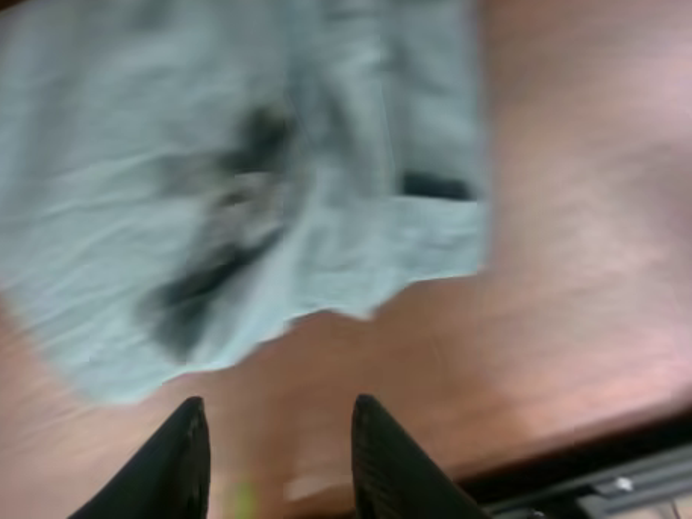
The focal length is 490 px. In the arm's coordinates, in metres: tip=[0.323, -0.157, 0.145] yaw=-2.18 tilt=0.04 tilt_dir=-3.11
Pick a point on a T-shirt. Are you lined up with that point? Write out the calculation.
T-shirt: at (208, 171)
Where the gripper would land: (275, 185)
Offset right in the image ≈ -0.027 m
Offset up in the image ≈ 0.008 m
Image right, in the arm's axes = (cos(yaw), sin(yaw)) = (cos(-2.18), sin(-2.18)) = (-0.572, -0.820)
Image up, in the arm's axes = (-sin(yaw), cos(yaw)) = (0.820, -0.572)
Move = offset right · image right + offset up · image up = -0.027 · (-0.572, -0.820) + 0.008 · (0.820, -0.572) = (0.022, 0.018) m
Target = tip + move = (0.323, -0.157) + (0.022, 0.018) = (0.345, -0.139) m
Length of the move = √(0.022² + 0.018²) = 0.028 m
Lined up (within 0.02 m)? 0.028 ≥ 0.02, so no
